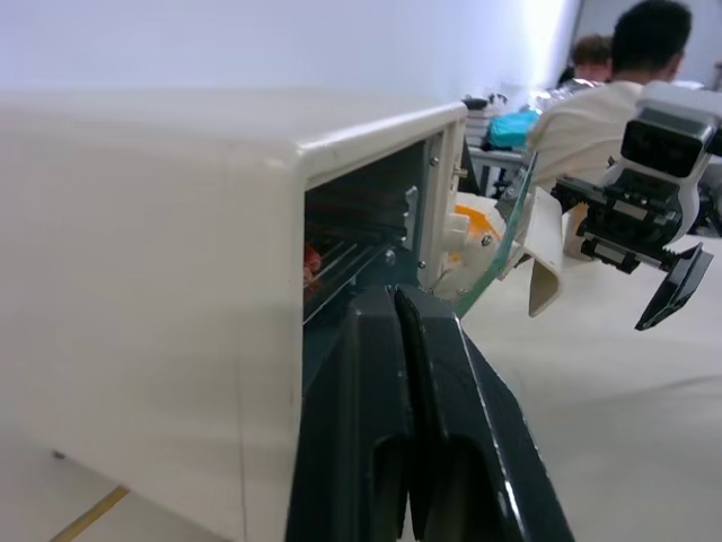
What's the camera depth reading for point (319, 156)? approx. 147 mm
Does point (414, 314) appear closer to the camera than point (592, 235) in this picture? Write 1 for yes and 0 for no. 1
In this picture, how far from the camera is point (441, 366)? approx. 66 mm
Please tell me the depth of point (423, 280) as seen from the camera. approx. 428 mm
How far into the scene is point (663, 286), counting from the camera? approx. 293 mm
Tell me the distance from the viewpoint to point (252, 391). approx. 170 mm
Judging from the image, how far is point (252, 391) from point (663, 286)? approx. 275 mm
